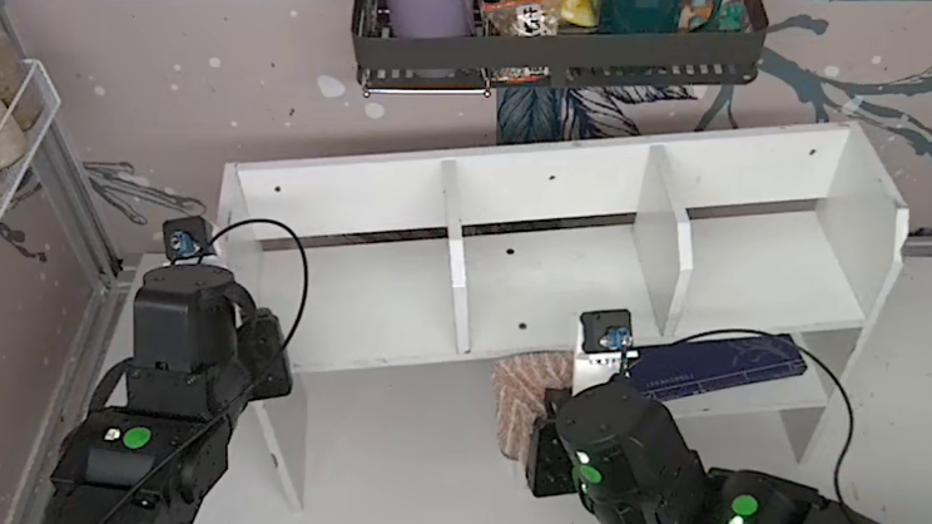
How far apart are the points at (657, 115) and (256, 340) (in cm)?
65.6
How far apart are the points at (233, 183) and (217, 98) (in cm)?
34.6
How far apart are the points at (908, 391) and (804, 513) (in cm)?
62.0
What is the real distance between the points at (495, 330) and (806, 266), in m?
0.31
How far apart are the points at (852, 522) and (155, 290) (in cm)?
44.2
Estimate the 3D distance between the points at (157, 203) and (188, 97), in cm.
17.9
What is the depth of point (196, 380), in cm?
56.7
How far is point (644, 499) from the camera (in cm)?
57.5
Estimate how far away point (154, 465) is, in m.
0.52
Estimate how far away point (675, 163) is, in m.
0.84
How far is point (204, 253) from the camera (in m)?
0.67
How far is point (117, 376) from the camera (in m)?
0.58
